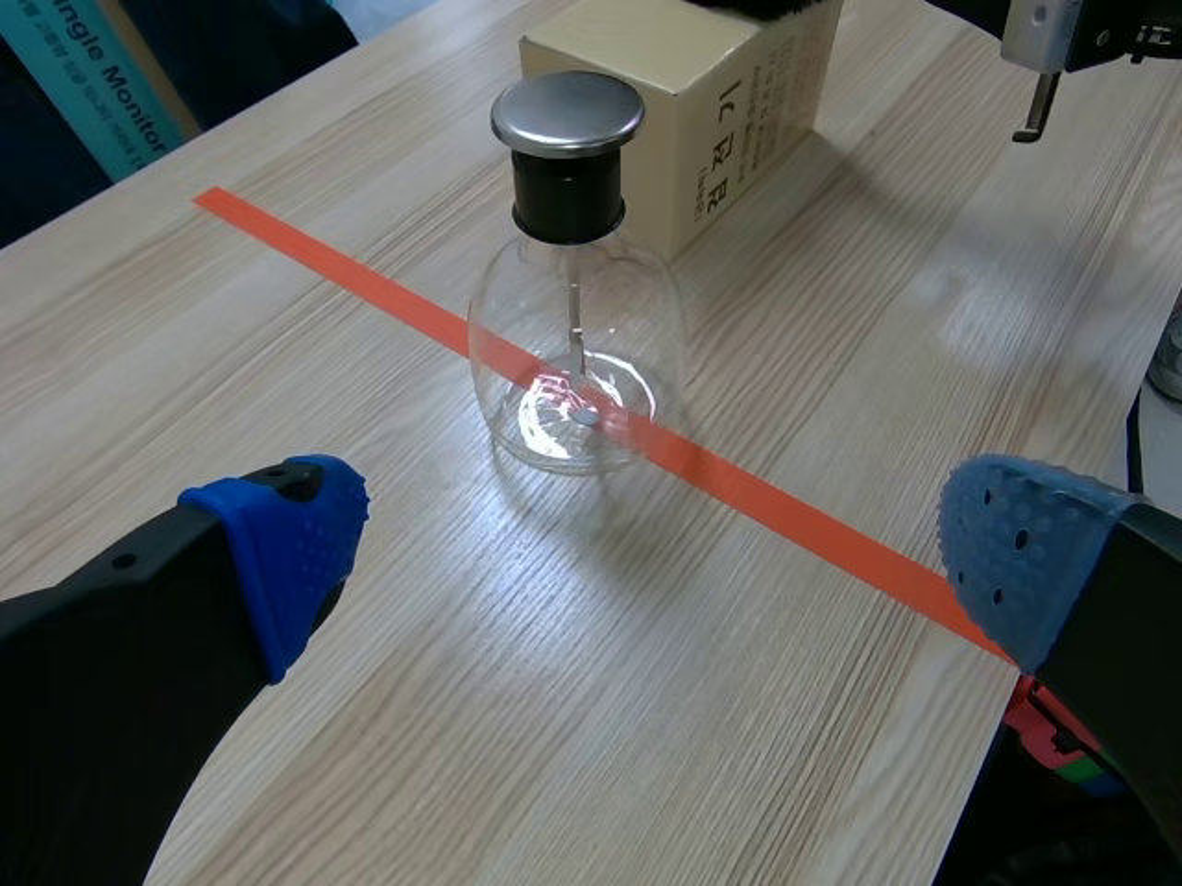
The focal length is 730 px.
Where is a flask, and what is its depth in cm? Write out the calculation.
Position in the image: (577, 340)
Opposite edges: (577, 72), (577, 473)
Size in pixels = 473 - 72 = 401 px
True size ≈ 15.9 cm
Depth = focal length * true size / size in pixels = 730 * 15.9 / 401 = 28.9 cm
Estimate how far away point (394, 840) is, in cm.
25.0
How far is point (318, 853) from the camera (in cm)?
24.9
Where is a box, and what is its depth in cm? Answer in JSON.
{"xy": [728, 83], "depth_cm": 35.7}
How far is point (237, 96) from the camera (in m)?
0.560
